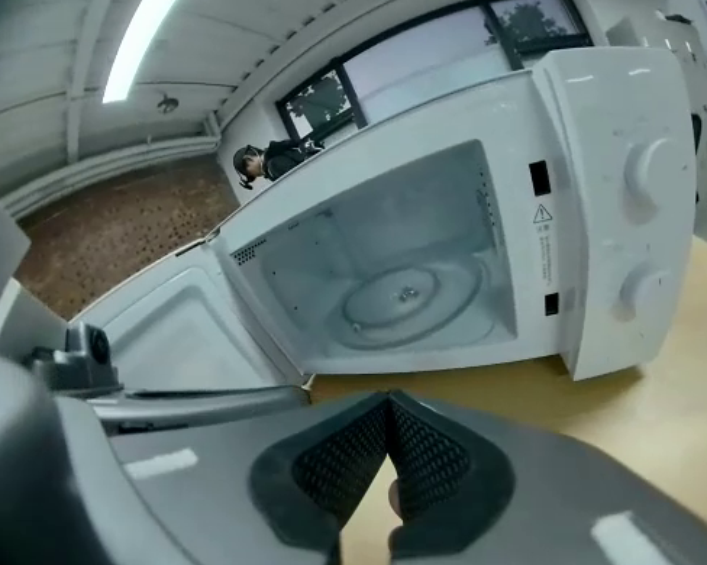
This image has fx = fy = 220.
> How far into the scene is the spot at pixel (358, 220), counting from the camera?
It's roughly 18.0 inches from the lens.
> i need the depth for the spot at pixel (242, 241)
The camera is 9.6 inches from the spot at pixel (242, 241).
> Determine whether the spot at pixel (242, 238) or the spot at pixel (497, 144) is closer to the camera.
Going with the spot at pixel (497, 144).
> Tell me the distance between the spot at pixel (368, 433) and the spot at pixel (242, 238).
It's about 9.3 inches.
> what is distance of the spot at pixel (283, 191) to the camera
Looks like 7.6 inches.
